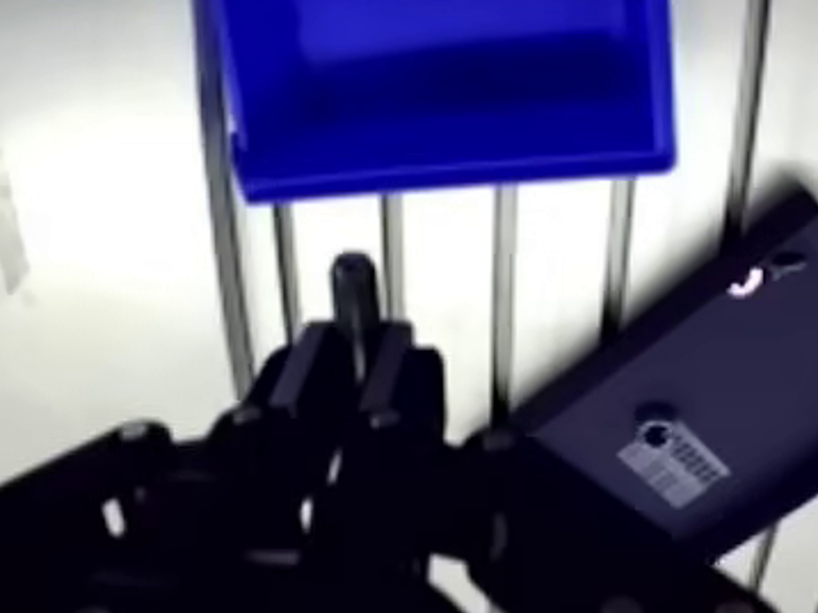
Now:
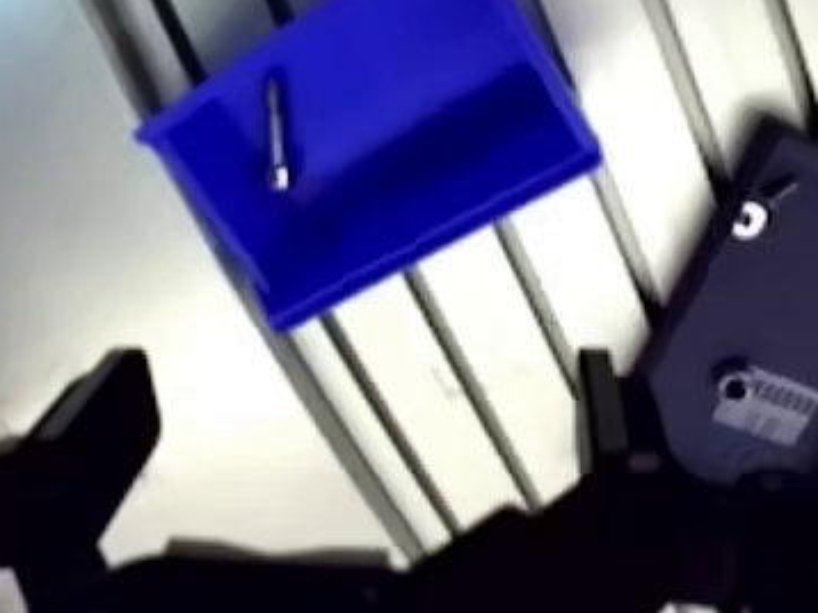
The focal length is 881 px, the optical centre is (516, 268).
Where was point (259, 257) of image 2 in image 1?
[248, 113]
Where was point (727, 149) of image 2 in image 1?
[752, 204]
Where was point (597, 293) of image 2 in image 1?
[565, 288]
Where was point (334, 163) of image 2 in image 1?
[367, 50]
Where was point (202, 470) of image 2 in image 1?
[81, 306]
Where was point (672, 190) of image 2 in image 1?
[682, 220]
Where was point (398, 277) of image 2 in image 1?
[378, 195]
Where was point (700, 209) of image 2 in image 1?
[700, 249]
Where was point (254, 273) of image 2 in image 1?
[236, 126]
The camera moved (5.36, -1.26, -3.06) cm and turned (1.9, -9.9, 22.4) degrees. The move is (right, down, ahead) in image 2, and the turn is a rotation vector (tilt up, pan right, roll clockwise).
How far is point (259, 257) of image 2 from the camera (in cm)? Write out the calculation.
Same point in image 1: (248, 113)
Lens distortion: too large to triangulate
Estimated depth ≈ 38.2 cm
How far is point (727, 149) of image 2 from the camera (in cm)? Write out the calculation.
Same point in image 1: (752, 204)
Lens distortion: small
Without the rotation = (752, 204) rotated by (-1.9, 9.9, -22.4) degrees = (879, 109)
Parallax in x = 879 - 727 = 152 px
Pixels from centre = 879 - 516 = 363 px
Depth = (focal length × move right - pixels from centre × move ahead) / parallax = (881 × 5.36 - 363 × (-3.06)) / 152 = (4722.16 - (-1110.78)) / 152 = 5832.94 / 152 = 38.4 cm
